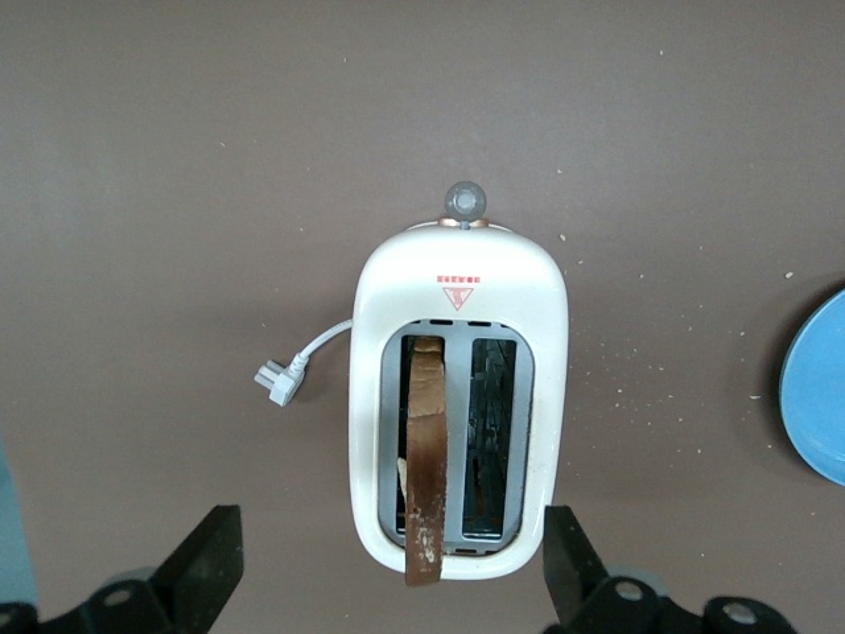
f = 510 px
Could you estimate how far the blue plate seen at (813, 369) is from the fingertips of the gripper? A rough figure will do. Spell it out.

four hundred forty-two millimetres

